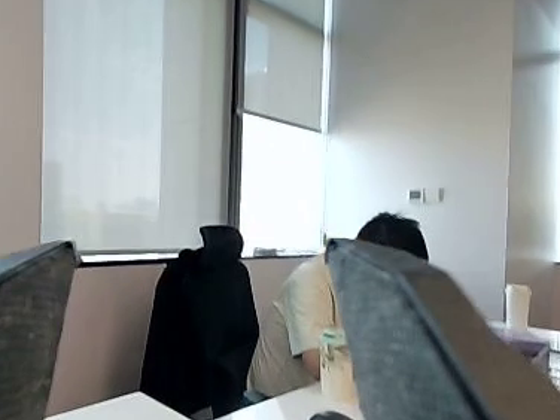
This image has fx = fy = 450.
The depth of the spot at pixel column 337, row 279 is 10 cm.
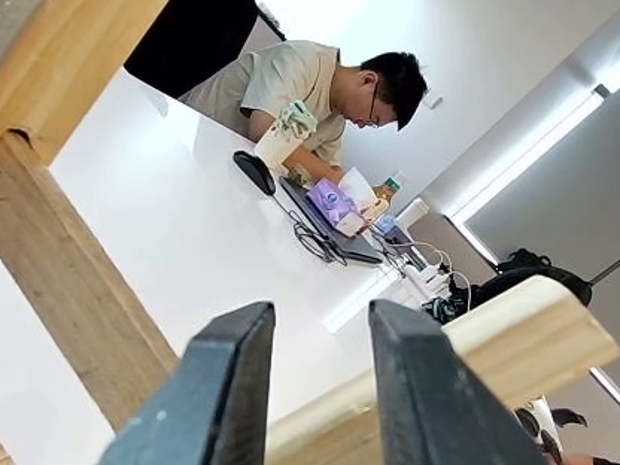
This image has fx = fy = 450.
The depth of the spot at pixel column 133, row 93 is 76 cm.
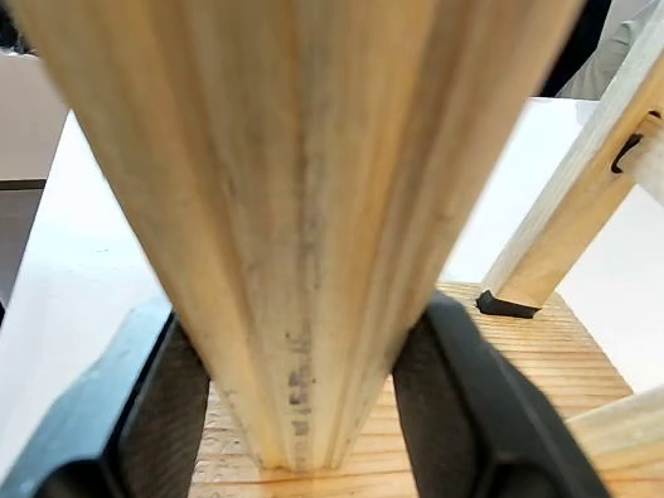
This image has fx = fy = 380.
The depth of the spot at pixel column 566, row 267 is 23 cm.
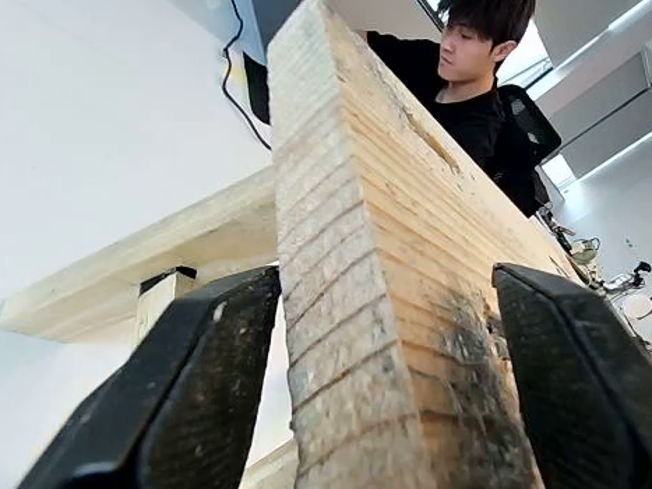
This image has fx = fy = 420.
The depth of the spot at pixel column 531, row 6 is 88 cm.
